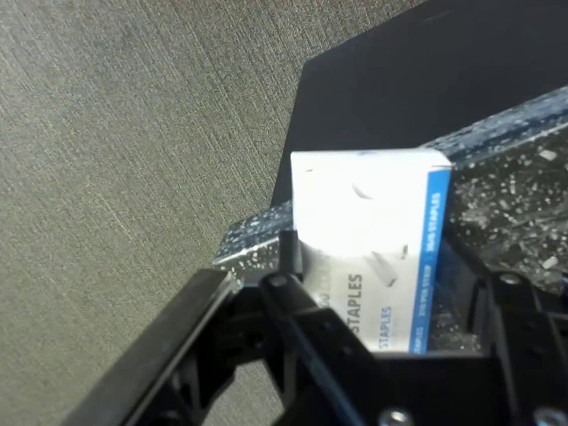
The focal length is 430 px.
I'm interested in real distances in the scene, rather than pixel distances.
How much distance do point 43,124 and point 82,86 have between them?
0.152 metres

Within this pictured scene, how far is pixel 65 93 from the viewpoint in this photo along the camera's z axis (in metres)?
1.043

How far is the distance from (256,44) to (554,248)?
88.4 centimetres

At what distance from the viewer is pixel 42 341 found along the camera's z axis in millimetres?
1402

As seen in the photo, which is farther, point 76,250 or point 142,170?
point 76,250

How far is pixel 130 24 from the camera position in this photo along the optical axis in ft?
3.150

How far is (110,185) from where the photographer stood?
113.9cm

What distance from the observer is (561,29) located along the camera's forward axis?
32.2cm

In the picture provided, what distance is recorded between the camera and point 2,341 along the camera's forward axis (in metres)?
1.416

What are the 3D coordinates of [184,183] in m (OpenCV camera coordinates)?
(-0.253, -0.076, 1.116)

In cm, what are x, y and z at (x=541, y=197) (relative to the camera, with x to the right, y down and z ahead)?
(9.8, -0.6, 16.3)

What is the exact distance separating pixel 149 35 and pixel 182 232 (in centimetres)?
49.4

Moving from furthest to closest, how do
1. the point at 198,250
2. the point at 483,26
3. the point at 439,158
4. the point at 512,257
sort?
the point at 198,250
the point at 483,26
the point at 512,257
the point at 439,158

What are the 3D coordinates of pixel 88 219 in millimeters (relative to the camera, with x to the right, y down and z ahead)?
(-529, 17, 1190)

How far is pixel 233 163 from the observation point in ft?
3.544

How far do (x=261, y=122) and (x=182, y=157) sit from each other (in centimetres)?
22.0

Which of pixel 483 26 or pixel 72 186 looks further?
pixel 72 186

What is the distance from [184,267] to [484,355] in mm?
1180

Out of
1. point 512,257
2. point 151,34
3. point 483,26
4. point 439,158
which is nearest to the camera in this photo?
point 439,158

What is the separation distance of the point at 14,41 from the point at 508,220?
1.155 metres

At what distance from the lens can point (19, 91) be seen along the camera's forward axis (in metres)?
1.051

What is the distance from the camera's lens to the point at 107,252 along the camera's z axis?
123.2 centimetres

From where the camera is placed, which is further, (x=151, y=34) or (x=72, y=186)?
(x=72, y=186)
